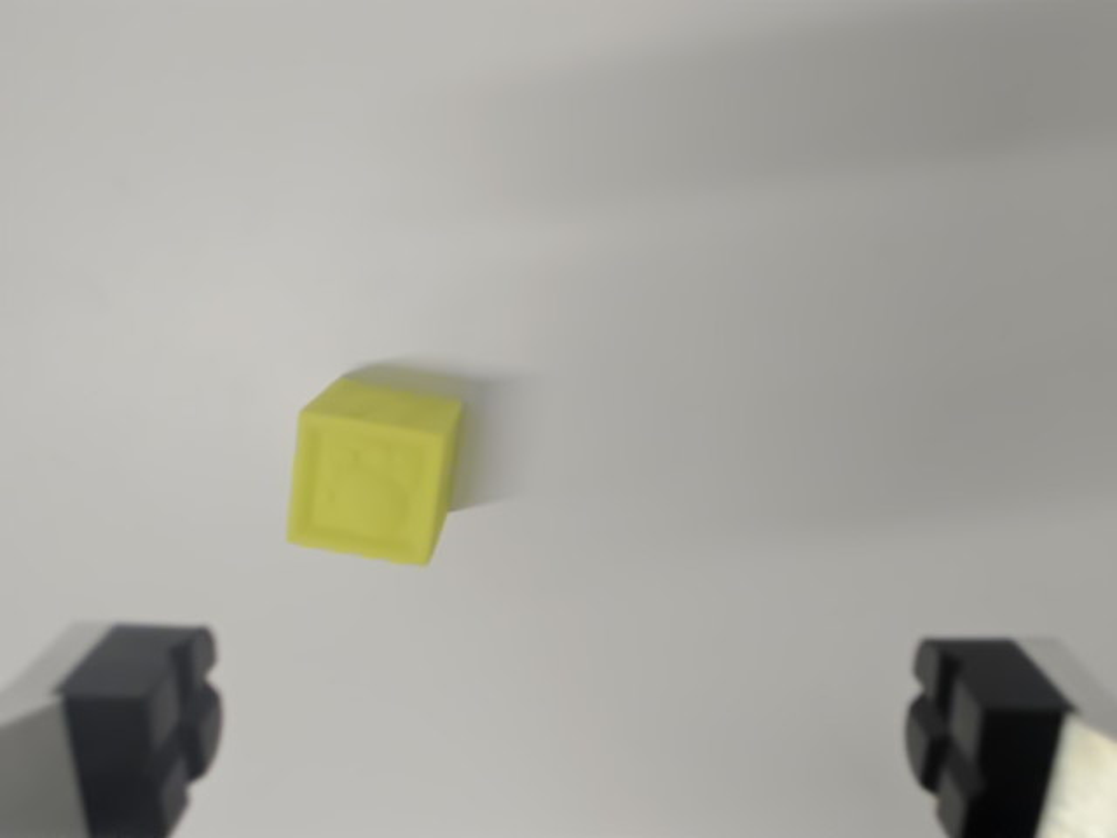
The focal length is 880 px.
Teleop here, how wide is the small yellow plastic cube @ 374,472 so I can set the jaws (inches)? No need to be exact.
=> Approx. 2in.
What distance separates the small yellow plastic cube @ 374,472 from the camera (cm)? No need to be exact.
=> Approx. 33cm.
